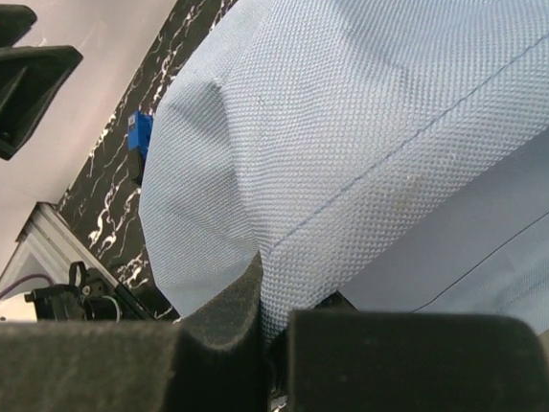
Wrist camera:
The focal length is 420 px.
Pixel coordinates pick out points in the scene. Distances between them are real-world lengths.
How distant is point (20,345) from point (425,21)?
~4.0 inches
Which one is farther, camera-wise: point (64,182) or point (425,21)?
Point (64,182)
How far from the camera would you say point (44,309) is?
~23.3 inches
